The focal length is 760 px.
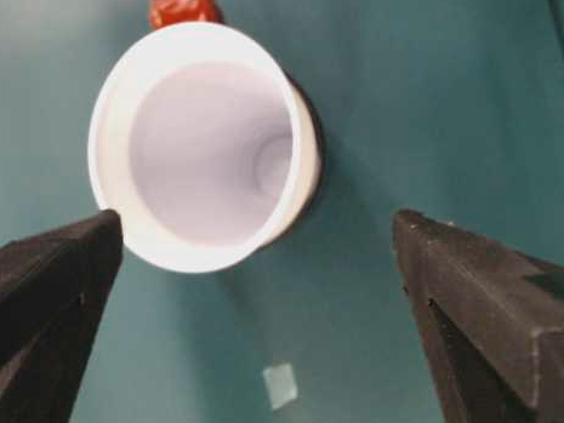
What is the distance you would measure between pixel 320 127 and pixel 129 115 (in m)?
0.09

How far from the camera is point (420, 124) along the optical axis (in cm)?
32.5

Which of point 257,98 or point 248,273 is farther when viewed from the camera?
point 248,273

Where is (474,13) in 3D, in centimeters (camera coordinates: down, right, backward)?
(-8.5, 8.2, -32.4)

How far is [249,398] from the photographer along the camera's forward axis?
32.8cm

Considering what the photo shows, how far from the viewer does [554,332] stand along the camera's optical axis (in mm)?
69

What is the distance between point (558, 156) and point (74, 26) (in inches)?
8.62

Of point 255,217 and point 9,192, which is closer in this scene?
point 255,217

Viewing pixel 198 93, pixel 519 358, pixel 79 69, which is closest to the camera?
pixel 519 358

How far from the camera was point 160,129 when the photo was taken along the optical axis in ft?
0.91

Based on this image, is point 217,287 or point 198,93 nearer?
point 198,93

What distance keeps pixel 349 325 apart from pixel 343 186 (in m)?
0.06

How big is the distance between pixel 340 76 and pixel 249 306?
0.11 meters

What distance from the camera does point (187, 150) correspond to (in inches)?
11.32

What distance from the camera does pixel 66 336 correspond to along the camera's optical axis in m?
0.11

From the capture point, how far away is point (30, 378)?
99 millimetres

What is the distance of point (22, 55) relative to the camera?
0.34m

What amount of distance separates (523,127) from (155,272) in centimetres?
17.0

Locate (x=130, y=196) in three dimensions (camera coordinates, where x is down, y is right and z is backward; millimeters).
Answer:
(-5, -52, -264)

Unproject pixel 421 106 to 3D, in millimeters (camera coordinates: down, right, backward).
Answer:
(-45, 59, -325)

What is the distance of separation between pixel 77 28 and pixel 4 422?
27.7 centimetres

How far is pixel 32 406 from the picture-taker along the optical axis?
0.10 meters

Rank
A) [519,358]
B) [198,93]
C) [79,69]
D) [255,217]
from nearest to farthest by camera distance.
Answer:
[519,358]
[198,93]
[255,217]
[79,69]
